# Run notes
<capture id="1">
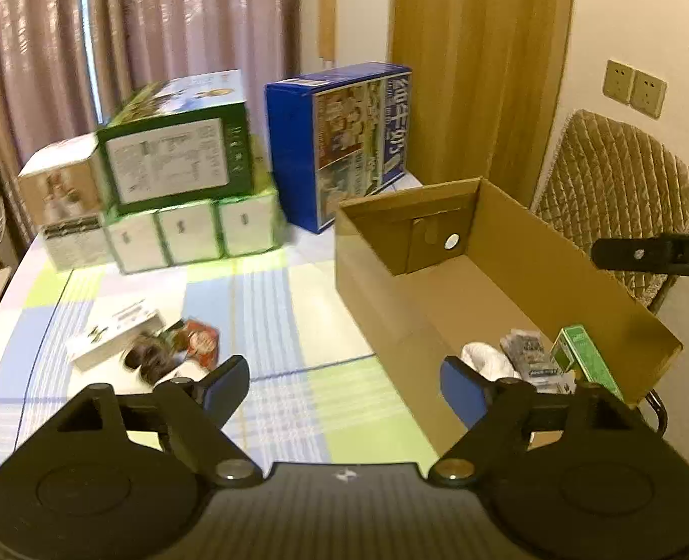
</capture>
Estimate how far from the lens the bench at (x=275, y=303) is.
47.1cm
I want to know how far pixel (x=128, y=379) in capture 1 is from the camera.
36.8cm
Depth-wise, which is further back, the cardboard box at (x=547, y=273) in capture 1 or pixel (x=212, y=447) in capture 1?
the cardboard box at (x=547, y=273) in capture 1
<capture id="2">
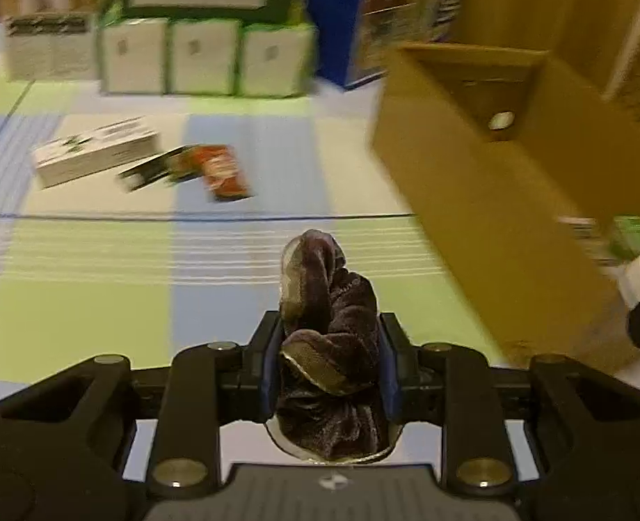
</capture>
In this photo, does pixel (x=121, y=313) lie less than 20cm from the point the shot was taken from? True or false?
false
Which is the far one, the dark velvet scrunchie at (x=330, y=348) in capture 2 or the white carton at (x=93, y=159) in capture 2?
the white carton
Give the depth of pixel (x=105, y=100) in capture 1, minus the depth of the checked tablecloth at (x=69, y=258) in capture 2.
69.3cm
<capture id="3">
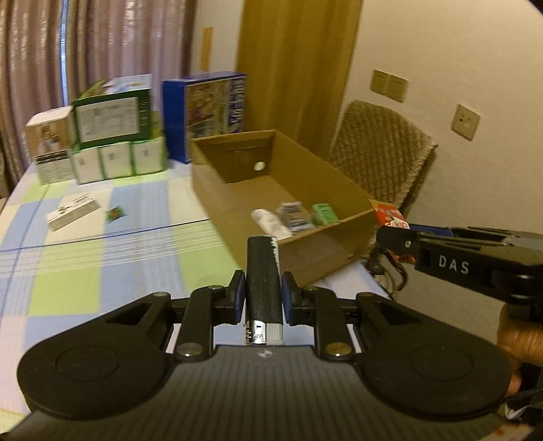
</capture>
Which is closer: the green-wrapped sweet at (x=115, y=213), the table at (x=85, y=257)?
the table
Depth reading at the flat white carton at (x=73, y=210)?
42.8cm
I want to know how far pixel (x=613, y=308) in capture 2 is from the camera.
28.2cm
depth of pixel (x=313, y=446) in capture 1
32.8cm
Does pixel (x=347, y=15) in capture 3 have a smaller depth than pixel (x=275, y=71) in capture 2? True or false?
false
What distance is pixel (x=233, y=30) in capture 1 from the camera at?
115.2cm
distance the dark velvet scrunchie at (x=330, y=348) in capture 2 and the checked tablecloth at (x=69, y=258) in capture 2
33.5cm
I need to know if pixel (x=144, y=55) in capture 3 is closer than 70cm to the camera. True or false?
false
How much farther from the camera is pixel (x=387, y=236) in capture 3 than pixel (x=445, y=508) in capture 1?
13.4cm
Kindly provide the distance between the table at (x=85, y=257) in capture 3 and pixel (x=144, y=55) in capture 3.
136.4cm
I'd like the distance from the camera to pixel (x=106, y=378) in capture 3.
4.2cm
